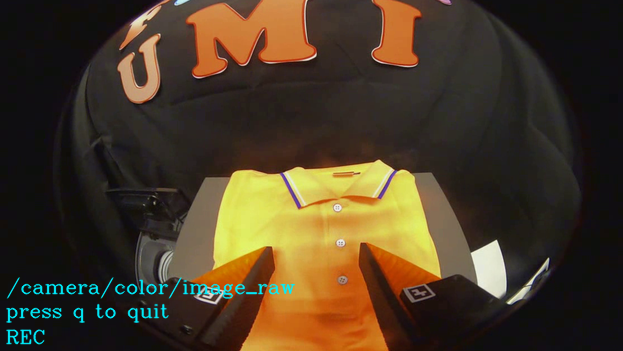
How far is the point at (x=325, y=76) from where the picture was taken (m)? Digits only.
0.480
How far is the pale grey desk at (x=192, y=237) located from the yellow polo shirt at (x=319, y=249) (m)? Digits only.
0.174
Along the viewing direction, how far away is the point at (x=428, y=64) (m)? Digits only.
0.425
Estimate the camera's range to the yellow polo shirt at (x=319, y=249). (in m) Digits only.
0.190
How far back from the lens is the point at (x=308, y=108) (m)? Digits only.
0.563
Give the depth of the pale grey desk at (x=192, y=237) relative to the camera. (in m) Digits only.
0.200
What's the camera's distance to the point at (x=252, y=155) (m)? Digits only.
0.696
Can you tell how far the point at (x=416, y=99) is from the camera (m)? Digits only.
0.534
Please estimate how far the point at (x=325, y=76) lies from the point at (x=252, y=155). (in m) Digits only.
0.430
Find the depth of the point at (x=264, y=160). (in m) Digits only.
0.717
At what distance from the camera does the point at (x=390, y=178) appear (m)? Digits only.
0.254
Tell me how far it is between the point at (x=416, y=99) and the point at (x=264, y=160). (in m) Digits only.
0.645
